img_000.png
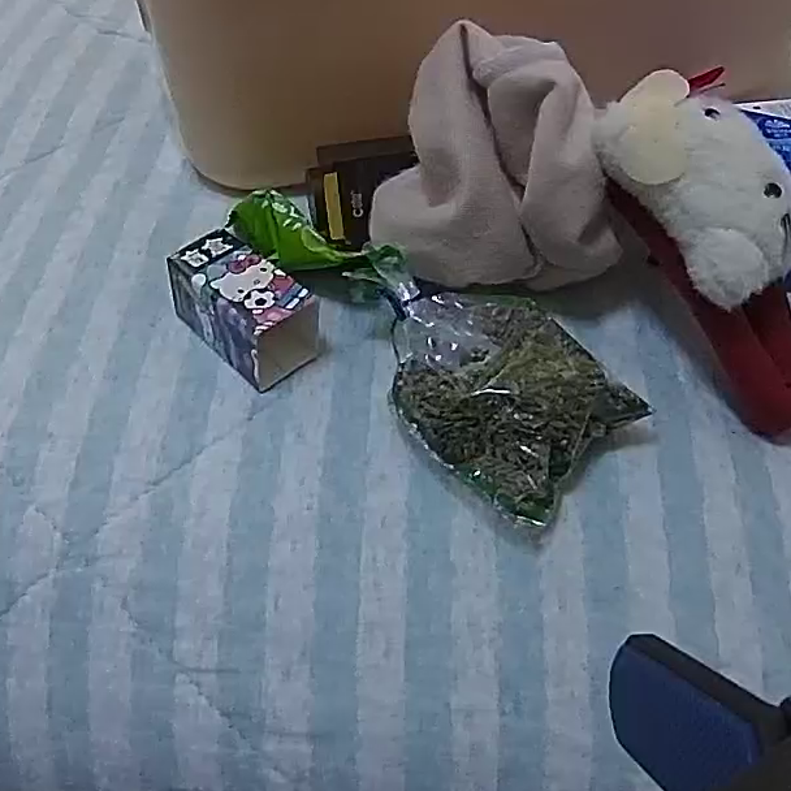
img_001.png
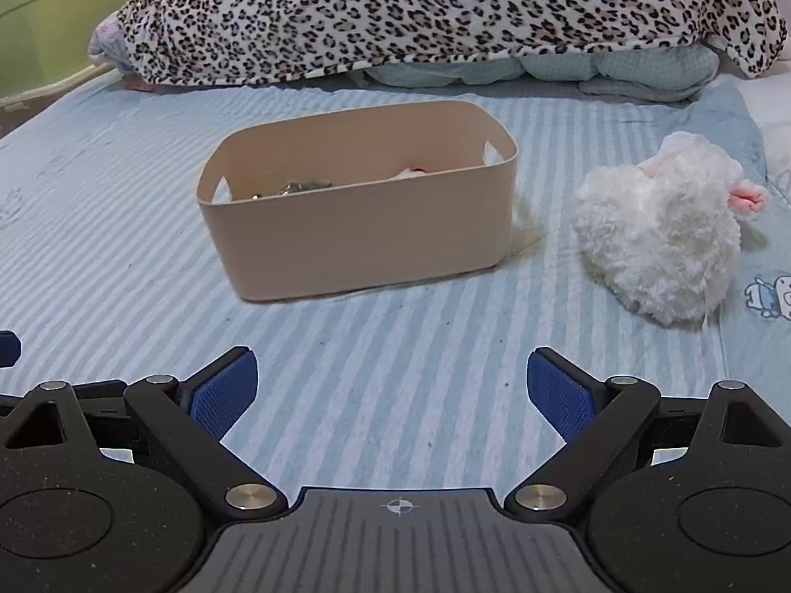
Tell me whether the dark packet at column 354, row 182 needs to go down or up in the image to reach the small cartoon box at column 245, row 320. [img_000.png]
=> down
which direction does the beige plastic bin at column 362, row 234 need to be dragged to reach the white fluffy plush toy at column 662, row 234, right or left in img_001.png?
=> right
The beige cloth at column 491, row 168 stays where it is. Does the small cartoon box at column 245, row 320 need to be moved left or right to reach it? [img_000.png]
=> right
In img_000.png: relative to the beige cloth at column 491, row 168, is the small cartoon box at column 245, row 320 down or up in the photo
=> down
